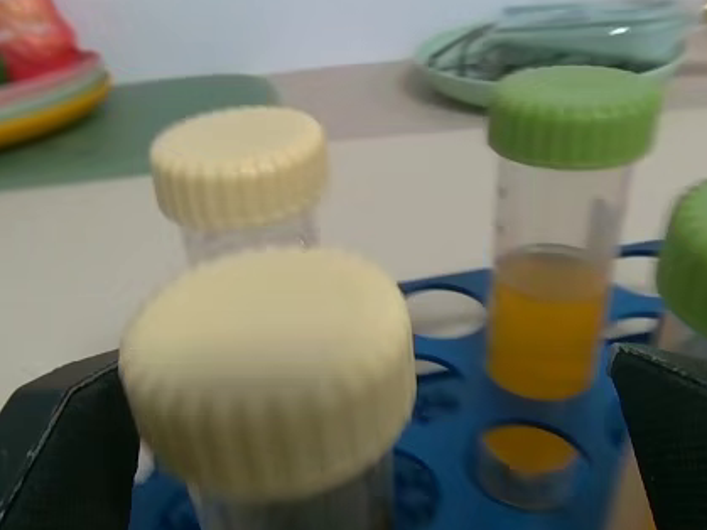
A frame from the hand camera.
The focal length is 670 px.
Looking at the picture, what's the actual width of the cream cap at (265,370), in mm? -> ~32 mm
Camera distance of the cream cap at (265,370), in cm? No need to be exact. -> ~7 cm
